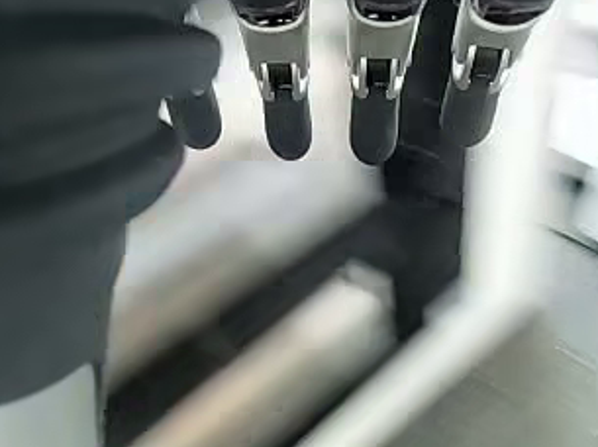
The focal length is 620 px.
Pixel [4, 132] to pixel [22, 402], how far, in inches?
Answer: about 1.1 inches
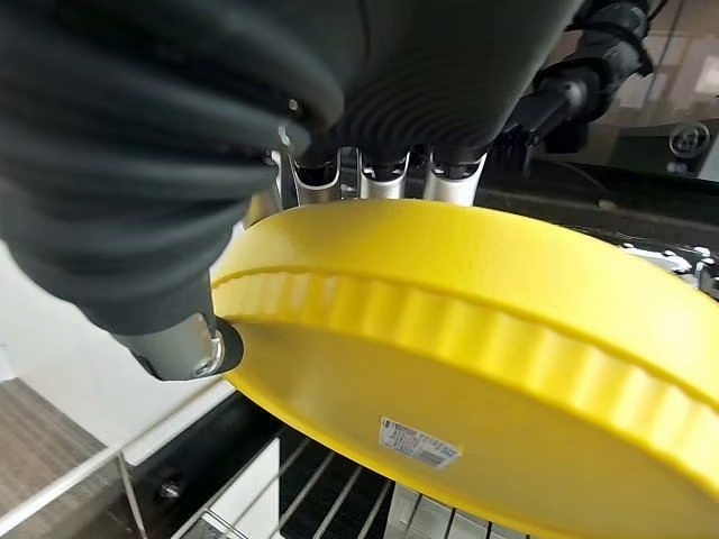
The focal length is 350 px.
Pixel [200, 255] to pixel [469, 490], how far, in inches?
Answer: about 8.1 inches
